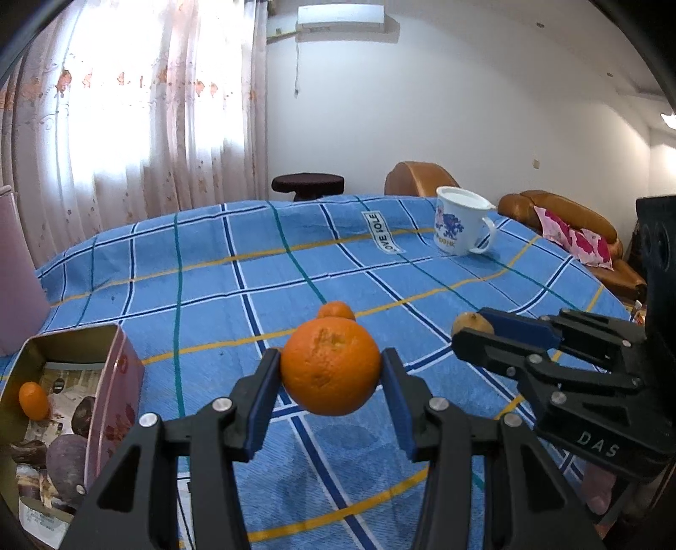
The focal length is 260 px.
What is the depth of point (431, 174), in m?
1.288
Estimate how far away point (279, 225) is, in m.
0.368
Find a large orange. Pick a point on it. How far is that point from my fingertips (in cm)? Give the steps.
Where the fingertips would meet: at (330, 356), depth: about 13.1 cm
Large orange: at (329, 367), depth: about 9.9 cm
Forward = object depth - fingertip depth = 9.9 - 13.1 = -3.2 cm
Right of the fingertips: about 0.0 cm
Down from the fingertips: about -0.4 cm
Total distance = sqrt(forward^2 + right^2 + down^2) = sqrt((-3.2)^2 + 0.0^2 + (-0.4)^2) = 3.2 cm
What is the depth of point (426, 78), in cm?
168.4
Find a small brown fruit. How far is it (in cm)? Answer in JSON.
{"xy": [468, 320], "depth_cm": 13.2}
